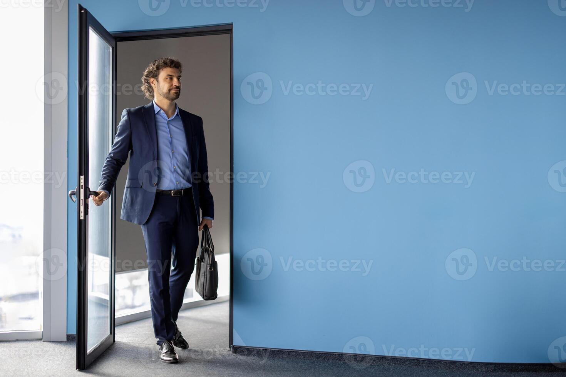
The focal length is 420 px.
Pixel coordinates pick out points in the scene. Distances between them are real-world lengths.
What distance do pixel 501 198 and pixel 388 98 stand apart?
84cm

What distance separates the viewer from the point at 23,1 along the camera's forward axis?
2652 millimetres

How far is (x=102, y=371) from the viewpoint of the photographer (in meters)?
2.22

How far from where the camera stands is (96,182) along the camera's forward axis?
2504mm

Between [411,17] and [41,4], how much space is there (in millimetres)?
2278

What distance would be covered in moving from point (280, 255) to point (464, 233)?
1058 mm

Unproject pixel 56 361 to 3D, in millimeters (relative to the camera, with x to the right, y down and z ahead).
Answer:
(-1279, 973, 2361)

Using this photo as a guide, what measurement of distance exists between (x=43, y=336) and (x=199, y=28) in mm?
2169

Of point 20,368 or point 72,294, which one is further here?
point 72,294

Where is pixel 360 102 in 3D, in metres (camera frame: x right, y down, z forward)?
(0.45, -0.50, 2.42)

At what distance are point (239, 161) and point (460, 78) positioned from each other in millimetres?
1345

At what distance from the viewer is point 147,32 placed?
2.59m

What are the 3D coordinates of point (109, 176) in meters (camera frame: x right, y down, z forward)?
(-0.94, -0.06, 2.29)

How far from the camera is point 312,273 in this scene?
248 cm

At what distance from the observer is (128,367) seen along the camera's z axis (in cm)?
229

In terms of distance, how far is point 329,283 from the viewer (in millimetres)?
2465

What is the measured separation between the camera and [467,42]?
7.70 ft

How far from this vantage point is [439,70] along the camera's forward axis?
236 centimetres

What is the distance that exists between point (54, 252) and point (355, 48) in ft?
7.35
